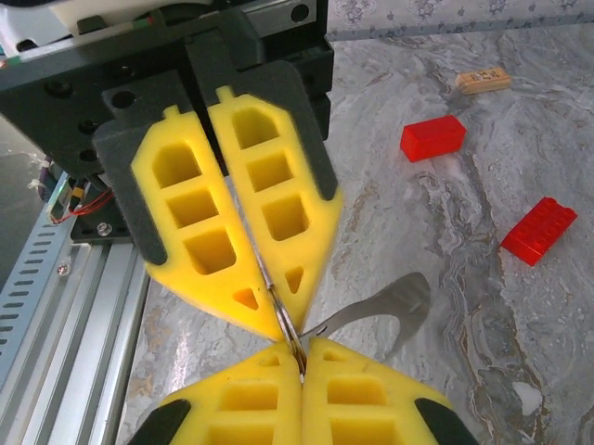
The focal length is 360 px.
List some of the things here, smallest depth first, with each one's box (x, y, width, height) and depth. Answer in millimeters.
red toy brick: [501, 197, 76, 69]; 316 mm
red toy brick: [401, 115, 65, 47]; 380 mm
small wooden block: [456, 67, 55, 28]; 464 mm

